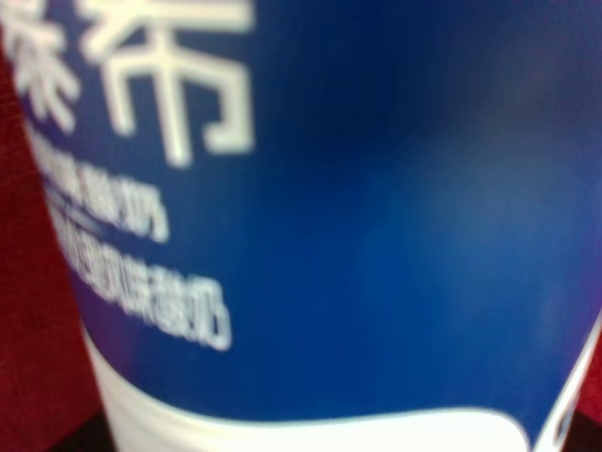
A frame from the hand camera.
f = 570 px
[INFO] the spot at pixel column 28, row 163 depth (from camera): 12.0 centimeters
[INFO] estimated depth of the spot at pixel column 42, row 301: 12.6 centimeters
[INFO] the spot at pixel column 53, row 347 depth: 12.9 centimeters
